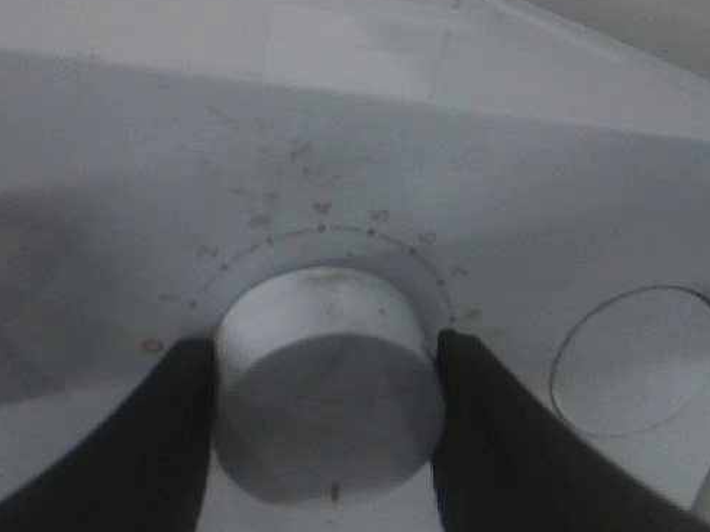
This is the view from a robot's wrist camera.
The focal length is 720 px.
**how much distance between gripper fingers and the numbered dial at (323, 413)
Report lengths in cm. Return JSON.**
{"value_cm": 1.3}

